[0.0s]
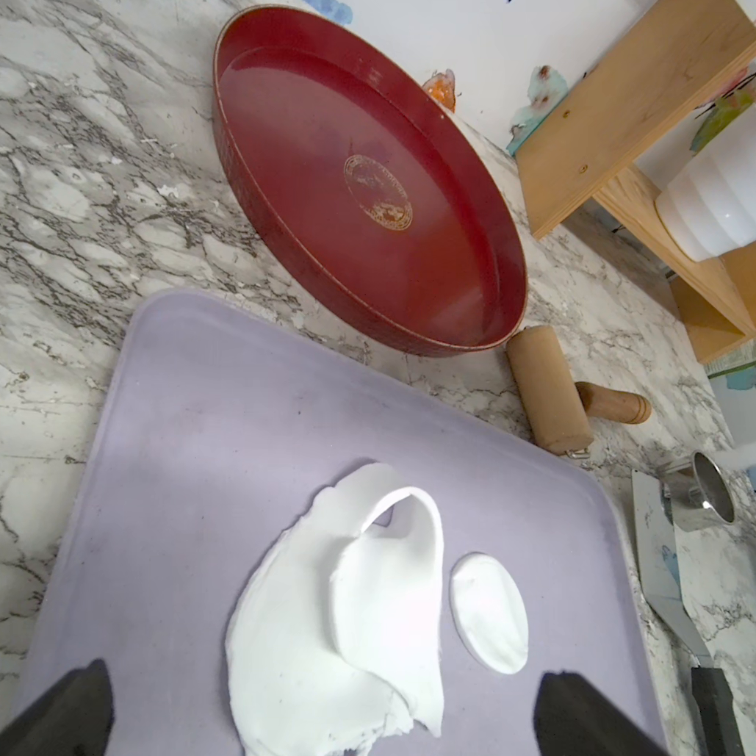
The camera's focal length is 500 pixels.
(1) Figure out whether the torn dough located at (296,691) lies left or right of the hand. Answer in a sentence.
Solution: In this image, the torn dough located at (296,691) sits on the gripper's left.
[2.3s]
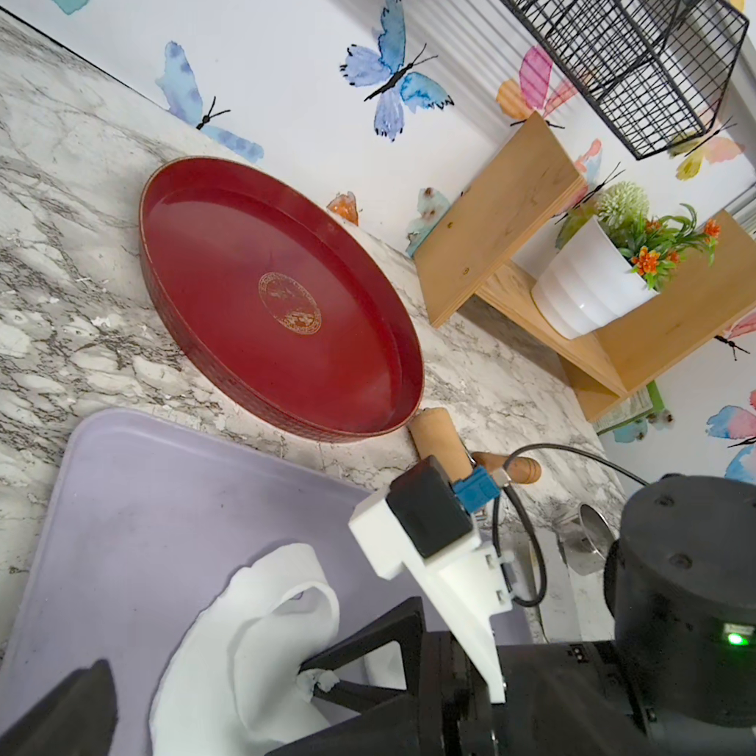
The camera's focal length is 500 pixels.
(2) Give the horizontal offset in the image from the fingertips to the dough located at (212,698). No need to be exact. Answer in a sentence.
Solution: Lining my fingers up with the dough located at (212,698) takes a sideways move of 6cm left.
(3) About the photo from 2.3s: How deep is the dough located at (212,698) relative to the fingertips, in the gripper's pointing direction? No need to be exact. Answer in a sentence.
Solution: The forward distance from the fingertips along the tool axis to the dough located at (212,698) is 10cm.
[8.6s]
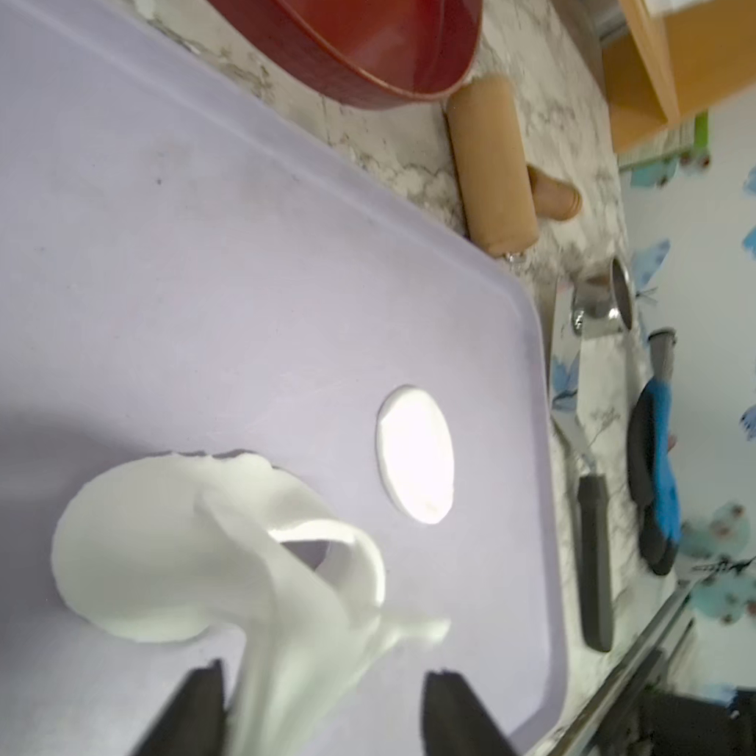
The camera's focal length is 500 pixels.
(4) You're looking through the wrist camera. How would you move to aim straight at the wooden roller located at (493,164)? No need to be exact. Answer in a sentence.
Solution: The lateral and vertical move bringing the gripper in line with the wooden roller located at (493,164) is 10cm right and 8cm up.
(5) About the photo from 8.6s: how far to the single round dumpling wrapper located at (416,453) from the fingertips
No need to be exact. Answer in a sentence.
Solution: From the fingertips, the distance to the single round dumpling wrapper located at (416,453) comes to 16cm.
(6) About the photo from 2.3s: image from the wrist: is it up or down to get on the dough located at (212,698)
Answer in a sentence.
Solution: Per the wrist feed, pointing the jaws at the dough located at (212,698) needs a move down.
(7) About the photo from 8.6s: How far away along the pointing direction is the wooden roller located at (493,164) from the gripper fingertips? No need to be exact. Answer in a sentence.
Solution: The forward offset of the wooden roller located at (493,164) from the gripper's fingertips along the approach axis is 27cm.
